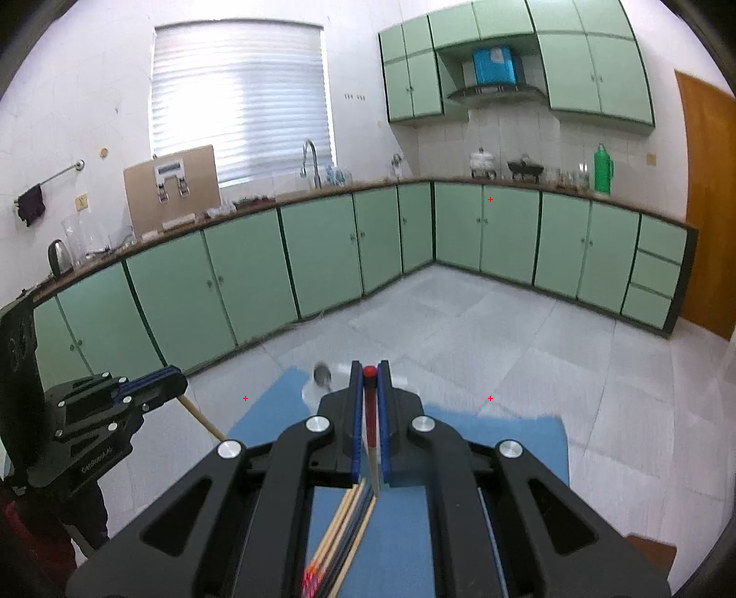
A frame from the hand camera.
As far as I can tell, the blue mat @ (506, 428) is 0.4 m from the camera.
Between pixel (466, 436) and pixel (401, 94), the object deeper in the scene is pixel (401, 94).
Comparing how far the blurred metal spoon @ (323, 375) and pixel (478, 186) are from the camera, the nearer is the blurred metal spoon @ (323, 375).
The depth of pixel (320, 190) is 1.7 m.
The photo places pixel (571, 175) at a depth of 1.4 m.
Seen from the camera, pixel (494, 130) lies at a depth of 2.0 m.
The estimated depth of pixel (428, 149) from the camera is 2.6 m.
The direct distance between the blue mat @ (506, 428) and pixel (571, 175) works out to 1.8 m.
